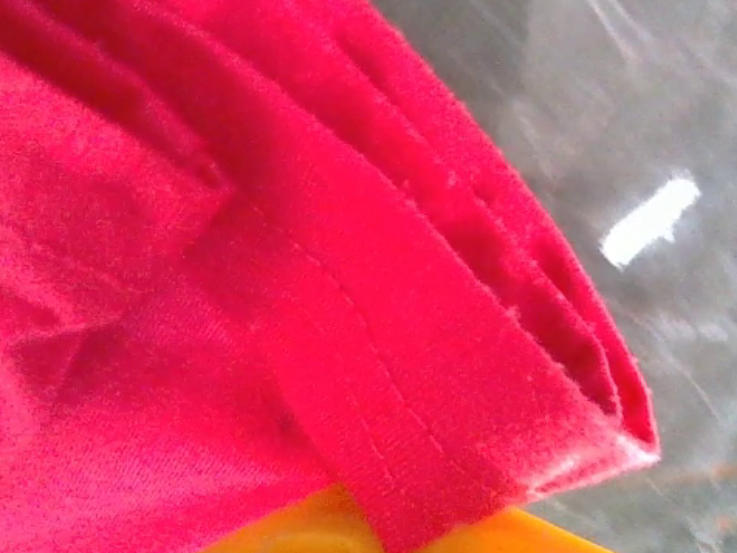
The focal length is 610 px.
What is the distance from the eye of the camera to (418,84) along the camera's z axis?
0.070m

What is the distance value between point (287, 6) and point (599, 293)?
0.178 ft

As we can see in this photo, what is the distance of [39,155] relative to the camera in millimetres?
75

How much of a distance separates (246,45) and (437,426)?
5.0 cm

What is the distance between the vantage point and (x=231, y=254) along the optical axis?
7.9cm

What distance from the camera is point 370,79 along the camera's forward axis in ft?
0.232

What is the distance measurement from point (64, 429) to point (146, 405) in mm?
13

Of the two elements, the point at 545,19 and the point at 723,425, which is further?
the point at 723,425

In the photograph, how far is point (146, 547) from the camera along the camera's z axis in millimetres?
98

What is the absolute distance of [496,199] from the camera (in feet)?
0.239

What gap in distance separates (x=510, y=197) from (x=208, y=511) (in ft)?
0.214

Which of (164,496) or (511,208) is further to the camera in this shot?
(164,496)

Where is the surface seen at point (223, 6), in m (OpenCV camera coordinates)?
(-0.016, -0.031, 0.069)

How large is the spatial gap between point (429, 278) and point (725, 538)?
73 mm

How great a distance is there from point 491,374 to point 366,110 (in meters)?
0.034

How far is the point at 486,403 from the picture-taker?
7.1cm

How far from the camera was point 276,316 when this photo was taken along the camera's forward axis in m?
0.080

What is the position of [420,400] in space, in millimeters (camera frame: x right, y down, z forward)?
(6, 15, 73)

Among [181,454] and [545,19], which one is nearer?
[545,19]

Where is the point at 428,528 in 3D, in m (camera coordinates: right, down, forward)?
(0.007, 0.030, 0.072)

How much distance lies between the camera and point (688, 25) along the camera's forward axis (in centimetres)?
6.8
